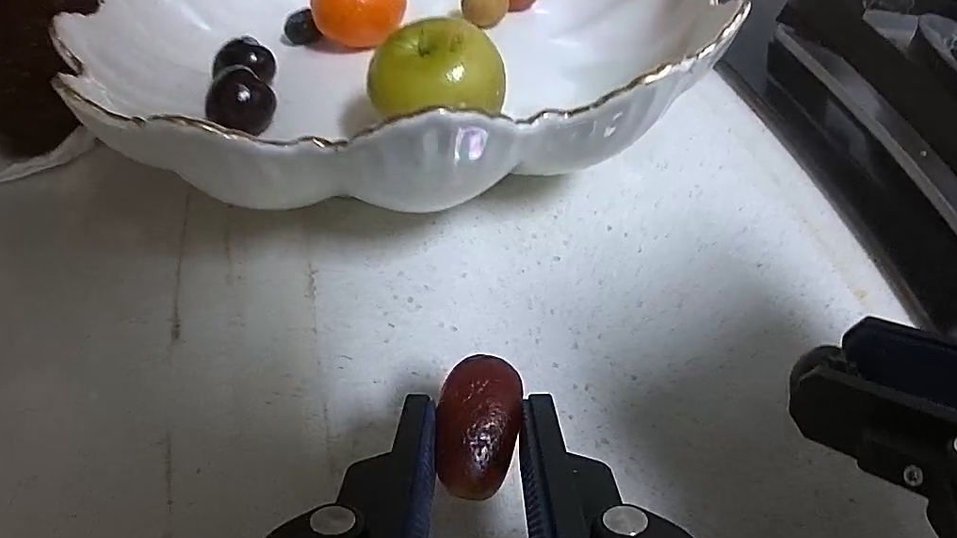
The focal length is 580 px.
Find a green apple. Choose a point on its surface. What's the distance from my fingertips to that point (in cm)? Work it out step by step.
Where the fingertips would meet: pixel (475, 413), depth ~ 13.1 cm
Green apple: pixel (437, 67), depth ~ 17.9 cm
Forward = object depth - fingertip depth = 17.9 - 13.1 = 4.8 cm
Right of the fingertips ~ -1.2 cm
Down from the fingertips ~ -9.8 cm
Total distance = sqrt(forward**2 + right**2 + down**2) = sqrt(4.8**2 + (-1.2)**2 + (-9.8)**2) = 11.0 cm
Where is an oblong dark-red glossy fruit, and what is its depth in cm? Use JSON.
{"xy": [477, 427], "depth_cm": 11.5}
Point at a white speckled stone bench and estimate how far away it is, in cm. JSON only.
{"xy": [107, 340], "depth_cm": 16.8}
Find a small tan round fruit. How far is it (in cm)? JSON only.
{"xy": [484, 3], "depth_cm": 26.1}
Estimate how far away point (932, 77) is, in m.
0.192
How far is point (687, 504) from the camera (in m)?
0.139
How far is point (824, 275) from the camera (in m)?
0.188
